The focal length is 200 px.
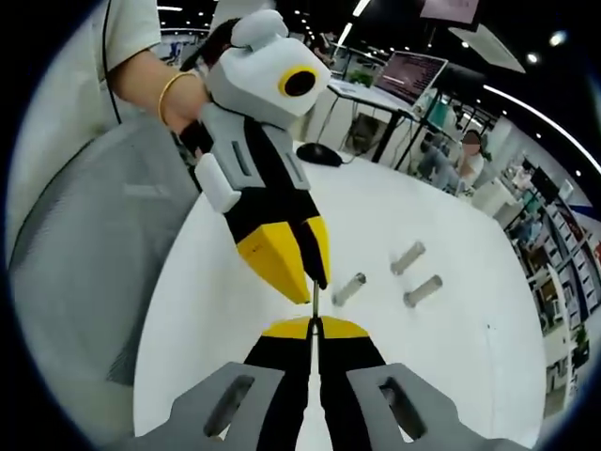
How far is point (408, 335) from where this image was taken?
0.22 metres

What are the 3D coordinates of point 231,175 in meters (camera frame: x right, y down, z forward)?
(-0.040, -0.028, 0.093)

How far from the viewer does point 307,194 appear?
14.5 cm

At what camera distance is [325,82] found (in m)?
0.11

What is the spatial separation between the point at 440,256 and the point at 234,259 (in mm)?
386

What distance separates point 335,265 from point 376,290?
69mm

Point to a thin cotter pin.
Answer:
(315,303)

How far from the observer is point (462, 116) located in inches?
126.89

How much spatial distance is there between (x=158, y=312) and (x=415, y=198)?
0.58 m

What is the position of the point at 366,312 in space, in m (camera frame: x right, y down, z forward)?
(0.073, 0.107, 0.234)

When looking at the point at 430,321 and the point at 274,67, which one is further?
the point at 430,321

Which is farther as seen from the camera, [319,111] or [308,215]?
[319,111]

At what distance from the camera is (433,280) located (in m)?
0.22

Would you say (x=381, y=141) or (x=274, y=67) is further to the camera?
(x=381, y=141)

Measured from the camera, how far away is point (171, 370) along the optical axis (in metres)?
0.12

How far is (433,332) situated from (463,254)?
0.26 metres

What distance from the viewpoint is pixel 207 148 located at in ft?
0.33

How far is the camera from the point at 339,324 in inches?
3.86
